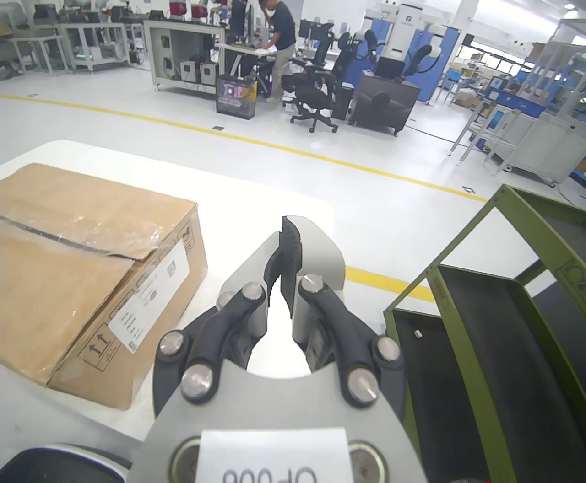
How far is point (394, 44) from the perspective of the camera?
2.839 meters

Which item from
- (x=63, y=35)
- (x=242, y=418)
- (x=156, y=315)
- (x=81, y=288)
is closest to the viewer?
(x=242, y=418)

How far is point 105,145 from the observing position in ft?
6.380

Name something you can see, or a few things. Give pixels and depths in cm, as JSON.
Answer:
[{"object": "box", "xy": [68, 273], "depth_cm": 21.1}]

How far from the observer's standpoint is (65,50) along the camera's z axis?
3.289m

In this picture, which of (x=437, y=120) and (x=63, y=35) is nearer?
(x=63, y=35)

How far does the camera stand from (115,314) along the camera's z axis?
0.215m

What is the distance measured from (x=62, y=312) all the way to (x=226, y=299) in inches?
8.17

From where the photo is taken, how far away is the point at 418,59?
2.749 m

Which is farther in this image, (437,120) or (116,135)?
(437,120)

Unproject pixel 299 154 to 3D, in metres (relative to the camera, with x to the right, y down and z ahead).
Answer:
(0.181, -0.863, 2.314)

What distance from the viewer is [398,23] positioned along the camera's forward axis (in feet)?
8.811

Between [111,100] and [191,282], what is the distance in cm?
364.9

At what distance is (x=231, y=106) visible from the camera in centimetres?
276.5

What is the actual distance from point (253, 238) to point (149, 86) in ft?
13.589

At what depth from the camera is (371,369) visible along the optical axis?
0.062 metres

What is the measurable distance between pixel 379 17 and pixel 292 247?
4173mm

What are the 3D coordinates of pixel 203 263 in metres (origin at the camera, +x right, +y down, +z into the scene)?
(-0.143, 0.049, 0.396)
